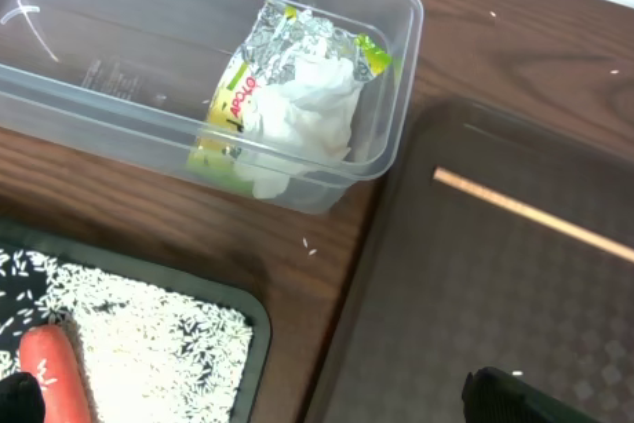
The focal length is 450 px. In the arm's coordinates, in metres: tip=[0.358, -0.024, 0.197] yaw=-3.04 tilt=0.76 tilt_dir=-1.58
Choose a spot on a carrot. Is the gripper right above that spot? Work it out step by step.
Carrot: at (48, 361)
Going straight down, the gripper lands at: (220, 381)
Gap right in the picture: about -0.099 m
Gap up in the picture: about 0.010 m
Picture right, in the arm's axes = (cos(yaw), sin(yaw)) = (cos(-3.04), sin(-3.04)) = (-0.995, -0.101)
Picture up, in the arm's axes = (-sin(yaw), cos(yaw)) = (0.101, -0.995)
Move = gap right * picture right + gap up * picture up = -0.099 * (-0.995, -0.101) + 0.010 * (0.101, -0.995) = (0.100, 0.000) m
New position = tip + move = (0.358, -0.024) + (0.100, 0.000) = (0.458, -0.024) m
Distance to move = sqrt(0.100^2 + 0.000^2) = 0.100 m
Lined up (within 0.02 m)? 0.100 >= 0.02, so no
